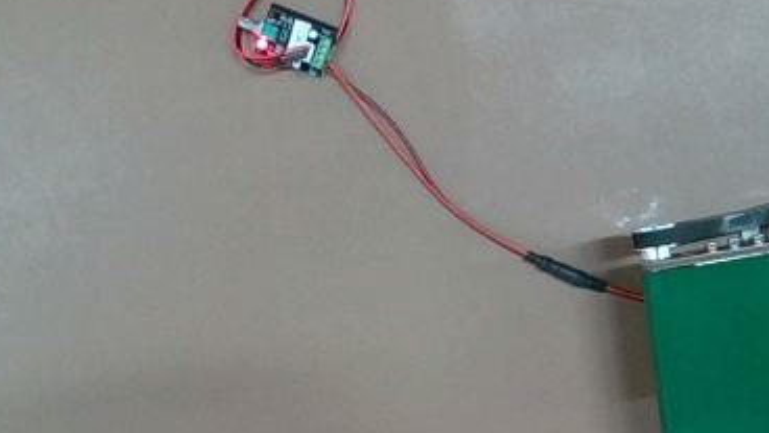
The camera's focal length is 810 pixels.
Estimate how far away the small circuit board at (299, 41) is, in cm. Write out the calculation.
Physical size ≈ 5.1 cm
Edges: (260, 26), (330, 54)
Size in pixels = √((330 − 260)² + (54 − 26)²) = 75 px
Depth = focal length × physical size / size in pixels = 810 × 5.1 / 75 = 55.1 cm
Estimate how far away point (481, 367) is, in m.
0.58
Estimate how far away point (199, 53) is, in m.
0.56
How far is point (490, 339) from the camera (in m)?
0.58
